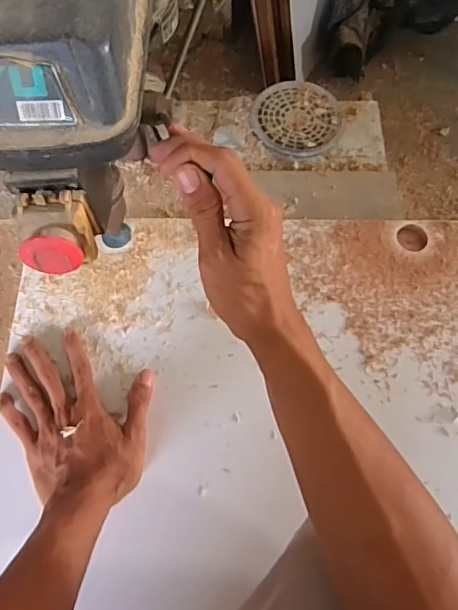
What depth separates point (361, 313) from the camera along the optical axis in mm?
566

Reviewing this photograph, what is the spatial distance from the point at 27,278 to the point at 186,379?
0.21 m

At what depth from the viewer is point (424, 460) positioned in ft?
1.73

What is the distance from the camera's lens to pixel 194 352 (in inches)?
21.73

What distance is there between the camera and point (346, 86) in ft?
3.10

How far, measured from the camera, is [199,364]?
0.55m

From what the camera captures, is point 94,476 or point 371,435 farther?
point 94,476

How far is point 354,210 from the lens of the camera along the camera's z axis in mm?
618

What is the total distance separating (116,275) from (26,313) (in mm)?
107

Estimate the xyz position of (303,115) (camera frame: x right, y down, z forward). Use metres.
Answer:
(0.099, -0.254, 0.660)

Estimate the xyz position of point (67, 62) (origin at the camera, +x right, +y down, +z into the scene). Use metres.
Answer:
(-0.085, -0.126, 0.250)

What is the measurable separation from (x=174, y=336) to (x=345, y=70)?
640 mm

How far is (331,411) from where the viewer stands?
0.33 m

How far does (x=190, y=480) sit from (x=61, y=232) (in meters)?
0.29

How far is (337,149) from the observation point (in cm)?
65.5

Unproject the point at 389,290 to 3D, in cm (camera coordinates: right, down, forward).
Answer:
(17.7, -1.8, 57.3)

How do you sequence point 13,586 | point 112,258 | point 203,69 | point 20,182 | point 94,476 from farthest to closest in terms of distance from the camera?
point 203,69
point 112,258
point 94,476
point 13,586
point 20,182

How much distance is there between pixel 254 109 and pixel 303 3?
1.017 feet

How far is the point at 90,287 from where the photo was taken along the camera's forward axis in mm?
571

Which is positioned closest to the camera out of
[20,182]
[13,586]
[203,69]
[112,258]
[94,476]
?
[20,182]

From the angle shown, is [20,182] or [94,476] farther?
[94,476]

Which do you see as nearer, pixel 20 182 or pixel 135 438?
pixel 20 182

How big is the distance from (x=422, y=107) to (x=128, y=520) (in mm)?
852
